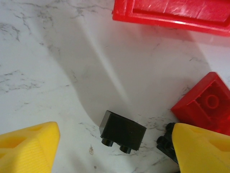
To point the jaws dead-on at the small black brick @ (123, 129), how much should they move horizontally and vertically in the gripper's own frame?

right: 5 millimetres and down: 10 millimetres

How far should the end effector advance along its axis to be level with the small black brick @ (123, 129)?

10 millimetres

